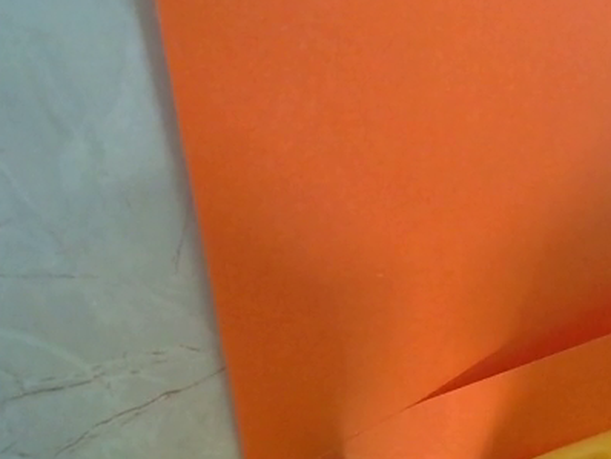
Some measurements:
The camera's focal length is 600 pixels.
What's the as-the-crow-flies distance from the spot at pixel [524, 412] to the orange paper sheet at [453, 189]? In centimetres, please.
4.7 cm
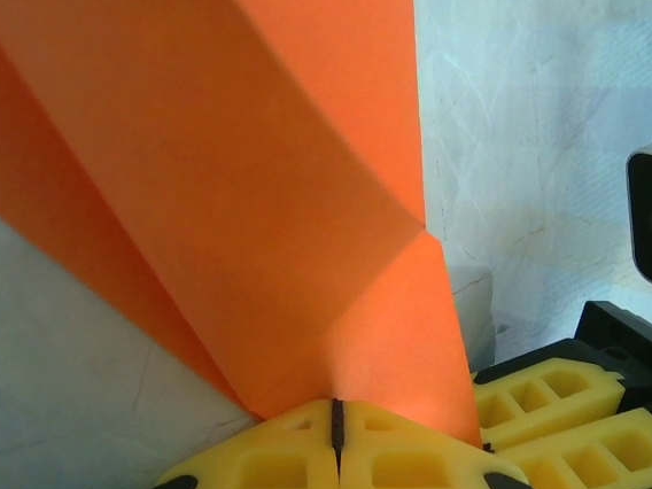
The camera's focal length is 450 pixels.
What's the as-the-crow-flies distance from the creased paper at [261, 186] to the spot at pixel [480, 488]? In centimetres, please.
5.2 cm
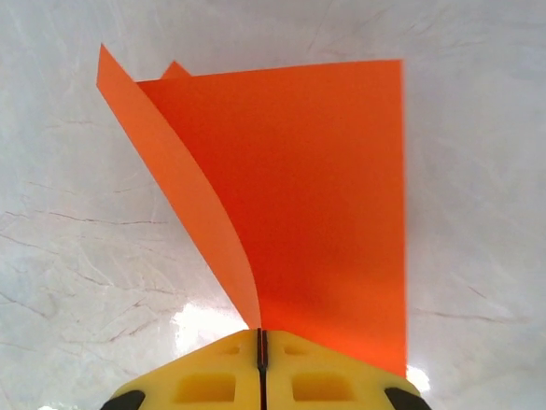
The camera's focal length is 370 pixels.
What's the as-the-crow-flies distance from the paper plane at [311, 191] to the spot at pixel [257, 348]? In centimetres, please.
5.9 cm
